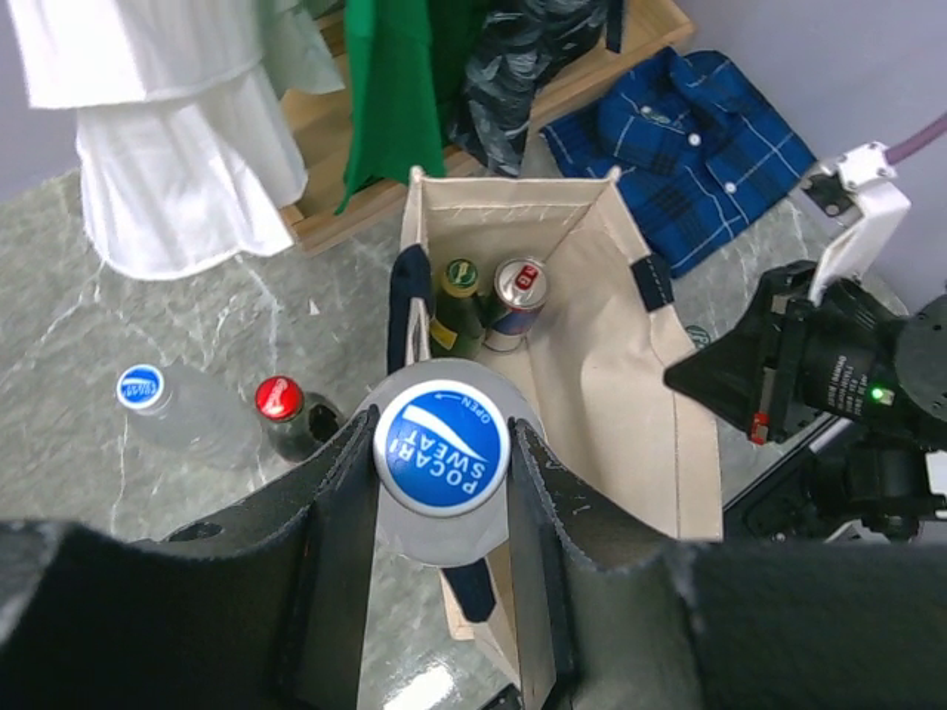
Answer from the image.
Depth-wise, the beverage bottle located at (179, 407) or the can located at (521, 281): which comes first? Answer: the beverage bottle
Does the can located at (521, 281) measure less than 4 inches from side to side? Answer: yes
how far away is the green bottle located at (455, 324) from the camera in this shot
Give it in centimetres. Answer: roughly 49.9 centimetres
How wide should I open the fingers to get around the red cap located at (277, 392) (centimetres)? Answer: roughly 2.8 centimetres
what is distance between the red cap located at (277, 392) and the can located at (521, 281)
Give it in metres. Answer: roughly 0.245 metres
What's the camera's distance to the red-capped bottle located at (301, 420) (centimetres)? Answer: roughly 37.8 centimetres
